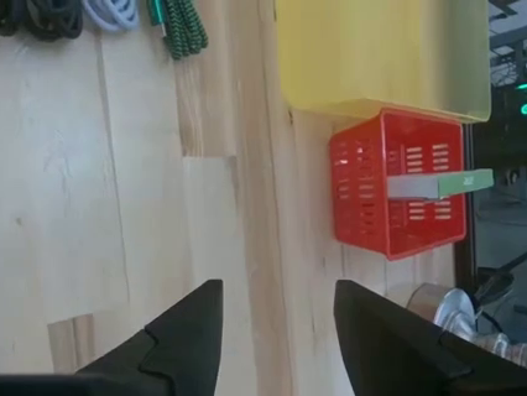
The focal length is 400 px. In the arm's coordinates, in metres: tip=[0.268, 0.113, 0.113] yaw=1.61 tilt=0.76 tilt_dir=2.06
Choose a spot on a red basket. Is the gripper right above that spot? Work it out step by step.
Red basket: at (407, 142)
Spot straight below the gripper: (97, 250)
Gap right in the image ≈ 0.320 m
Gap up in the image ≈ 0.087 m
Image right, in the arm's axes = (cos(yaw), sin(yaw)) = (cos(1.61), sin(1.61)) = (-0.039, 0.999)
Image up, in the arm's axes = (-sin(yaw), cos(yaw)) = (-0.999, -0.039)
Move = gap right × image right + gap up × image up = 0.320 × (-0.039, 0.999) + 0.087 × (-0.999, -0.039) = (-0.099, 0.316) m
Target = tip + move = (0.268, 0.113) + (-0.099, 0.316) = (0.169, 0.429) m
Length of the move = √((-0.099)² + 0.316²) = 0.331 m
Lined up (within 0.02 m)? 0.331 ≥ 0.02, so no
